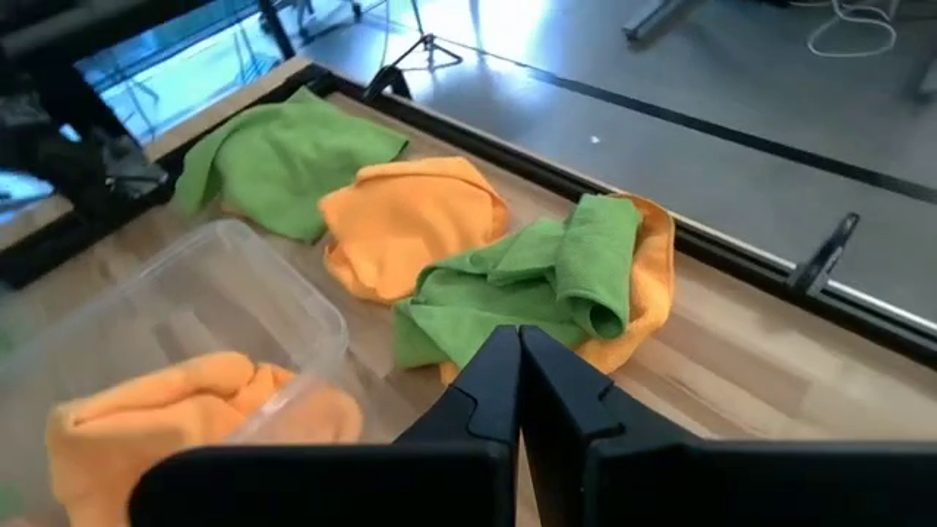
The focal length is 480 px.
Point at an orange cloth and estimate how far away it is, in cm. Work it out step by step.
Pixel: (420, 211)
Opposite edges: (328, 267), (478, 173)
Size in pixels = √((478 - 328)² + (267 - 173)²) = 177 px
Physical size ≈ 18.7 cm
Distance = focal length · physical size / size in pixels = 480 · 18.7 / 177 = 50.7 cm
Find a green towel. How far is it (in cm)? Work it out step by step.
Pixel: (486, 286)
Opposite edges: (394, 307), (632, 261)
Size in pixels = √((632 - 394)² + (307 - 261)²) = 242 px
Physical size ≈ 19.6 cm
Distance = focal length · physical size / size in pixels = 480 · 19.6 / 242 = 38.9 cm
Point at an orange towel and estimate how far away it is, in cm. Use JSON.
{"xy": [177, 409], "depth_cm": 33.4}
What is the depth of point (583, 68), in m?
2.340
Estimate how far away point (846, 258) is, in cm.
141.0
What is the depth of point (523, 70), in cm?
242.0
